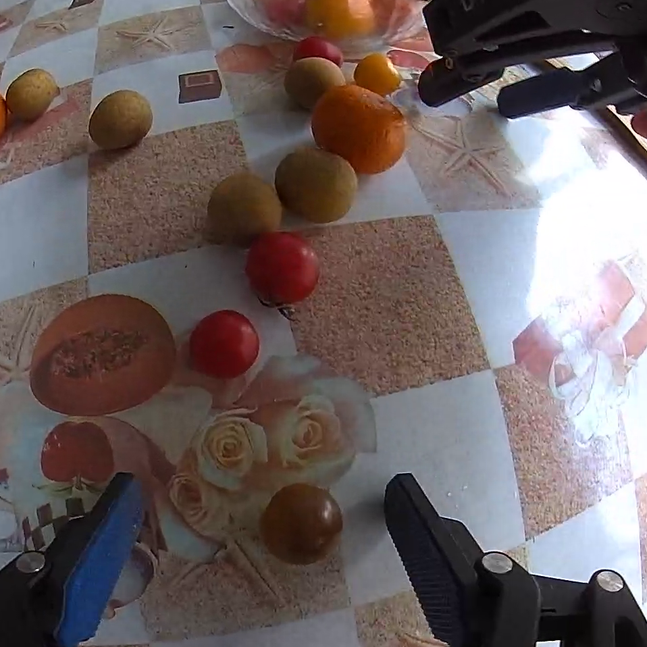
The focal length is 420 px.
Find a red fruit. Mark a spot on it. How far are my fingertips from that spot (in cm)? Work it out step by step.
Where the fingertips would meet: pixel (263, 477), depth ≈ 13.1 cm
Red fruit: pixel (224, 342), depth ≈ 11.5 cm
Ahead = object depth - fingertip depth = 11.5 - 13.1 = -1.6 cm
Right of the fingertips ≈ -1.1 cm
Down from the fingertips ≈ -4.2 cm
Distance = √(ahead² + right² + down²) = √((-1.6)² + (-1.1)² + (-4.2)²) = 4.6 cm
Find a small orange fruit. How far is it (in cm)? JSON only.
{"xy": [359, 125], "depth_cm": 12.2}
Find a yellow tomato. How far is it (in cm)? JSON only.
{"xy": [374, 74], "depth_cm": 14.6}
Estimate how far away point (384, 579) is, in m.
0.114
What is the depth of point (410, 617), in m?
0.110
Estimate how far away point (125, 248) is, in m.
0.140
